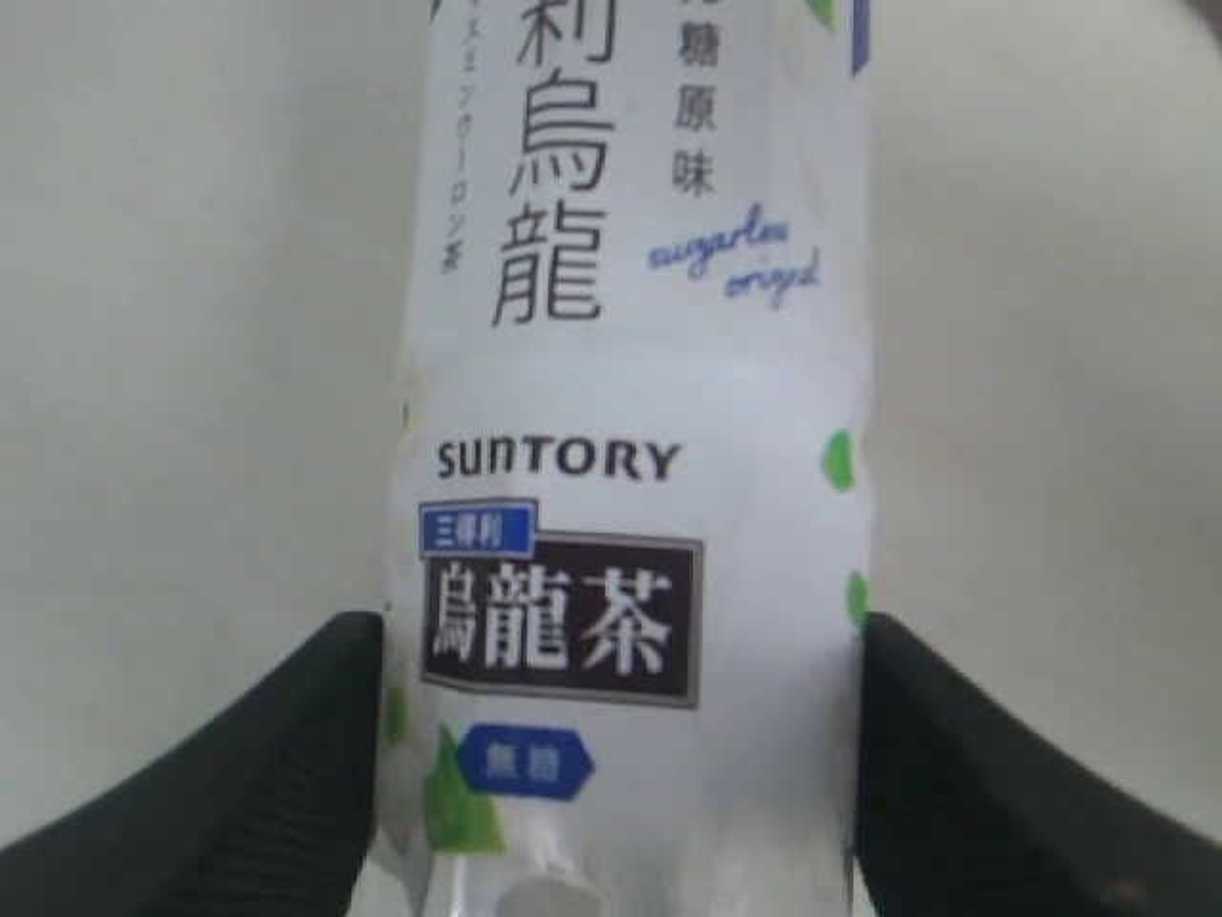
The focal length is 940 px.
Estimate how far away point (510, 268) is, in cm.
9.7
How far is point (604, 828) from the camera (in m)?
0.088
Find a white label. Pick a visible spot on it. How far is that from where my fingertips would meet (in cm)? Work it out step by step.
Where the fingertips would meet: at (619, 685), depth ~ 12.0 cm
White label: at (631, 383), depth ~ 9.3 cm
Forward = object depth - fingertip depth = 9.3 - 12.0 = -2.7 cm
Right of the fingertips ~ 0.1 cm
Down from the fingertips ~ -3.7 cm
Distance = sqrt(forward**2 + right**2 + down**2) = sqrt((-2.7)**2 + 0.1**2 + (-3.7)**2) = 4.6 cm
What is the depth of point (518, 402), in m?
0.094
